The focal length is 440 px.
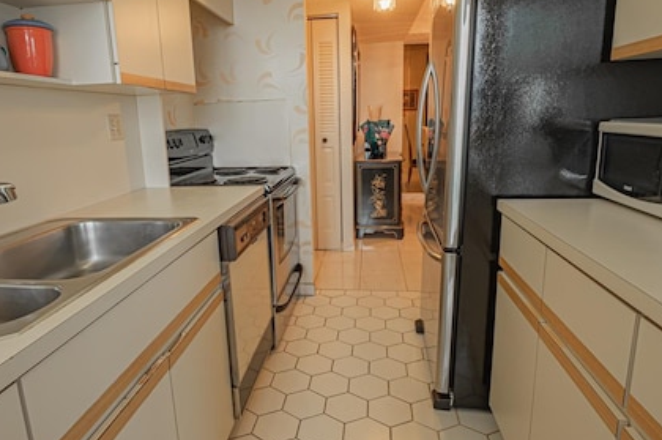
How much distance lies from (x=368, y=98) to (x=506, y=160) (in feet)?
14.4

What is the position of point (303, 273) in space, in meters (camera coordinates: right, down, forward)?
(-0.21, 0.37, 3.05)

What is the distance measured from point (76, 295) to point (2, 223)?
2.33 feet

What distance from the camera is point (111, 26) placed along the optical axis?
53.3 inches

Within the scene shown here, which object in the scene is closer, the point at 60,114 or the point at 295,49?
the point at 60,114

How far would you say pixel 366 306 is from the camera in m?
2.84

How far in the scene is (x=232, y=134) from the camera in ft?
9.84

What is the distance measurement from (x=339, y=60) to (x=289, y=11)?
2.98 ft

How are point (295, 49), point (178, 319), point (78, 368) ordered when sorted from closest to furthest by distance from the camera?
point (78, 368)
point (178, 319)
point (295, 49)

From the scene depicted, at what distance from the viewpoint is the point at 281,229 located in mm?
2438

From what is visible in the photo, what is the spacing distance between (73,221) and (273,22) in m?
1.99

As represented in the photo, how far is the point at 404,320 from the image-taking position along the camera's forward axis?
2.65 metres

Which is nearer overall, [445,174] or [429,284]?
[445,174]

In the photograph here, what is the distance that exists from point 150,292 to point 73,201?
2.76 feet

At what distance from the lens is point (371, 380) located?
206cm

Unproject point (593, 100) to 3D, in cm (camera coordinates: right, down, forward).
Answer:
(89, -41, 158)

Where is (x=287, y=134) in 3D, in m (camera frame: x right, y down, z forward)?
(-0.31, -0.58, 2.96)

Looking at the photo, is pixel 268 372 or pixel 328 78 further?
pixel 328 78

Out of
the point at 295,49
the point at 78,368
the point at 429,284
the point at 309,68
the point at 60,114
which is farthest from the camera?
the point at 309,68

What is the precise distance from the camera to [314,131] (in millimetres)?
3647

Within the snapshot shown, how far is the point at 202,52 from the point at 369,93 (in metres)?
3.19

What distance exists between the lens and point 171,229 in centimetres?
138

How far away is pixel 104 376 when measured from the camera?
0.83m
